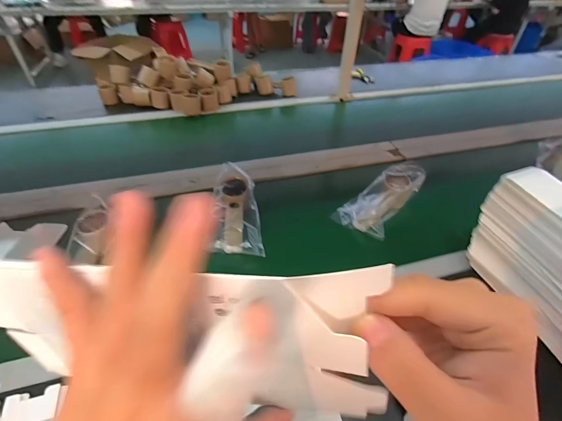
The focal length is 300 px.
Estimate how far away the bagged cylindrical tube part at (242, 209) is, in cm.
57.8
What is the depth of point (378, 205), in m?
0.60
